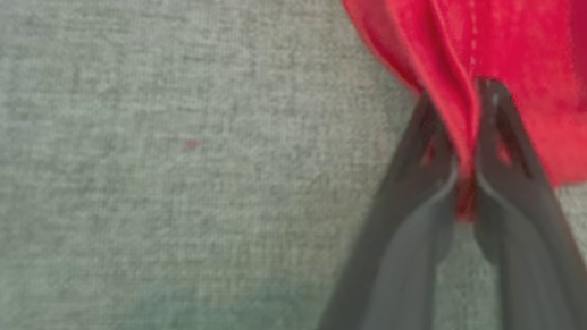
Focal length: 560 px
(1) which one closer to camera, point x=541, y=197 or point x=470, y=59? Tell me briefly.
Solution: It's point x=541, y=197.
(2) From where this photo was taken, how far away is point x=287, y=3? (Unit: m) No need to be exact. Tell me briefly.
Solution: 0.10 metres or so.
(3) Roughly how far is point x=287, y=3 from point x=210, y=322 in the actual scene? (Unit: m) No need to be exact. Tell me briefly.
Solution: About 0.05 metres, straight-line.
